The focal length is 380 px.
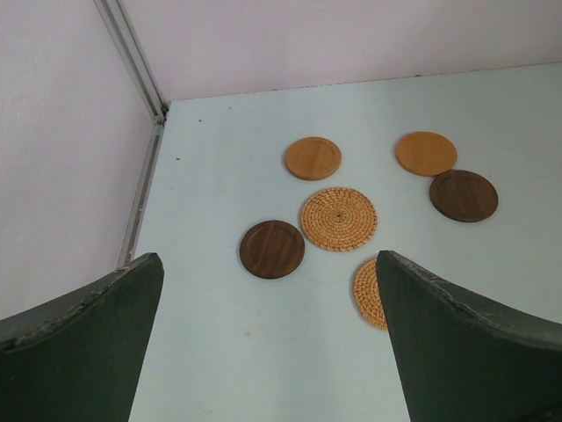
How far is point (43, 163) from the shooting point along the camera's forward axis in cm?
43.1

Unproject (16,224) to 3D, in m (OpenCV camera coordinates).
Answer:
(-0.278, 0.014, 0.386)

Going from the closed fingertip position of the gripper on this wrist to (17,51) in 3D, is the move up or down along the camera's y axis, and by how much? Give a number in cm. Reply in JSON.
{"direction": "up", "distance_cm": 19.4}

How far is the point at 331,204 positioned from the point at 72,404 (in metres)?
0.485

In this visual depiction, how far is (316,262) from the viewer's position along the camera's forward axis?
1.648ft

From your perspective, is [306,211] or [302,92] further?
[302,92]

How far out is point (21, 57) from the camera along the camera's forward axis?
0.407 m

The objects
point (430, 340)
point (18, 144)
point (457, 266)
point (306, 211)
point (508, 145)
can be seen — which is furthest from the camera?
point (508, 145)

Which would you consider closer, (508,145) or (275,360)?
(275,360)

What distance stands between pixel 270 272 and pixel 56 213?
0.894 ft

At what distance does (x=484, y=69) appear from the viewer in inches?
27.48

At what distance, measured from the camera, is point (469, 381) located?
0.263 ft

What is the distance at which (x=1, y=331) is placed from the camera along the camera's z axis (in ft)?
0.236

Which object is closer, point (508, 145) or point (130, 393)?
point (130, 393)

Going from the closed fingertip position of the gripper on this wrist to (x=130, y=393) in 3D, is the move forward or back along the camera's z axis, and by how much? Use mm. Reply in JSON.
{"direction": "back", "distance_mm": 35}

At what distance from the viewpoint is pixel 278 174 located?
597mm

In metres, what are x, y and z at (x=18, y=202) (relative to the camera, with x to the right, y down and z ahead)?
(-0.279, -0.009, 0.392)

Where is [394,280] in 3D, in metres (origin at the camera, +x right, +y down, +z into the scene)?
(0.038, 0.023, 0.128)

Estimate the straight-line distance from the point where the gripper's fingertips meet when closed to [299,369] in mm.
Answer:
322

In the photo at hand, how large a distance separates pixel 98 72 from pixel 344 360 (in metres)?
0.532

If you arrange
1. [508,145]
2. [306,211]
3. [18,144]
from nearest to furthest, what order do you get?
[18,144] → [306,211] → [508,145]

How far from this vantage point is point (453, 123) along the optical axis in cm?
62.2

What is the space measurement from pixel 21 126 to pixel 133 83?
30.5cm

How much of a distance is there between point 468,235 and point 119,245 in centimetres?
50.4

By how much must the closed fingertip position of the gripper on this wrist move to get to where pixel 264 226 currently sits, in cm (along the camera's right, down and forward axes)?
(-1.8, 0.3, 38.8)

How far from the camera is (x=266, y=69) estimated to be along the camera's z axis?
2.273 ft

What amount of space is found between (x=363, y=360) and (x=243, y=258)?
0.645 feet
